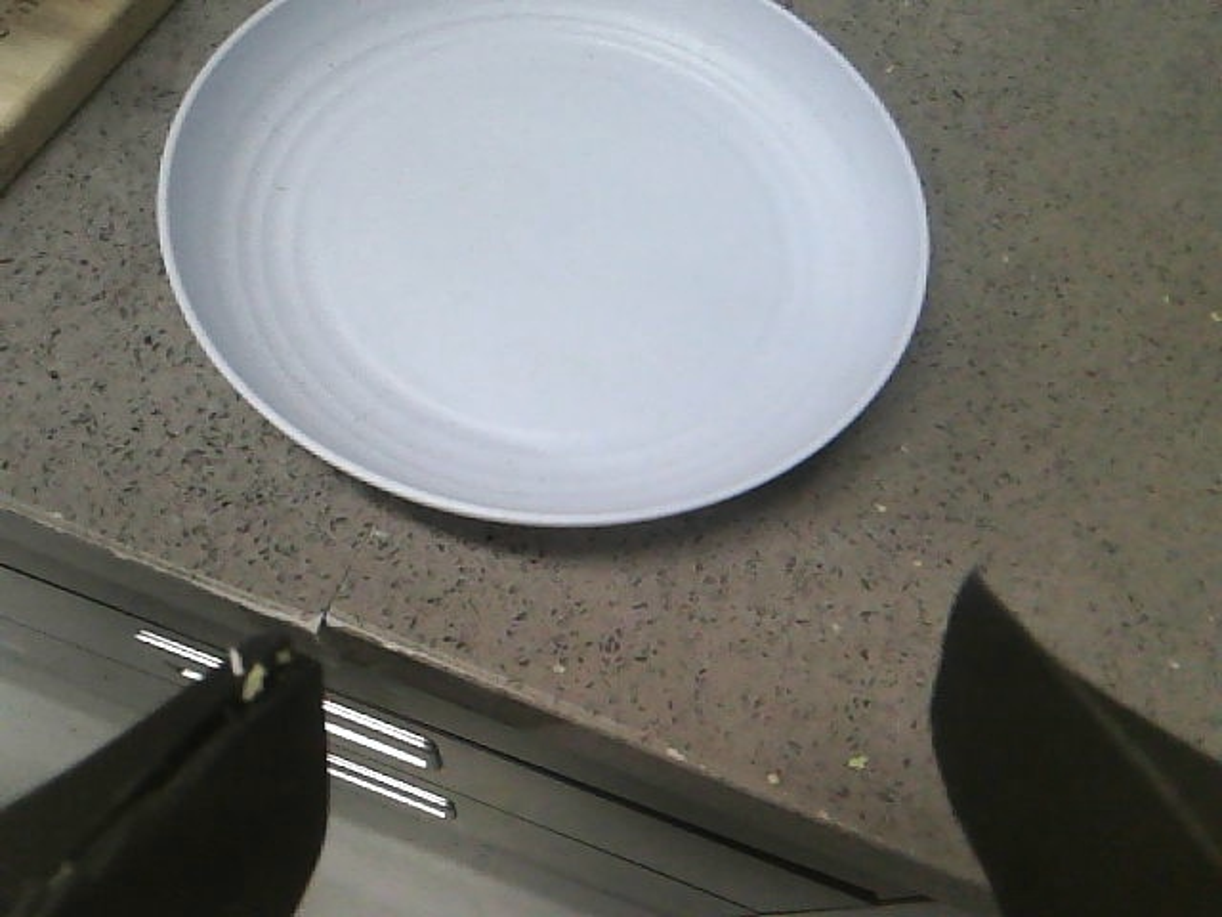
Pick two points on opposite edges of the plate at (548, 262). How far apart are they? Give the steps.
Physical size ≈ 21.7 cm
Opposite edges: (167, 262), (927, 262)
Size in pixels = 927 - 167 = 760 px
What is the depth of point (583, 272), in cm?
30.1
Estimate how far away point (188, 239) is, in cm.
26.7
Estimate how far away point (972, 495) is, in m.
0.281
